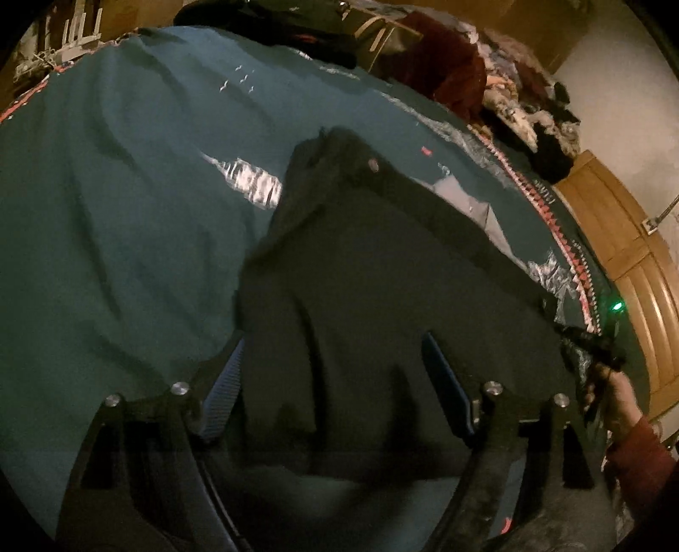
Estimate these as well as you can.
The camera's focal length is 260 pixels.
Judging by eye, the dark garment seen at [361, 297] is 17.7 cm from the camera.
The spot at [379, 221] is at a depth of 22.1 cm.
Out of the spot at [452, 111] and the spot at [547, 258], closest to the camera is the spot at [547, 258].
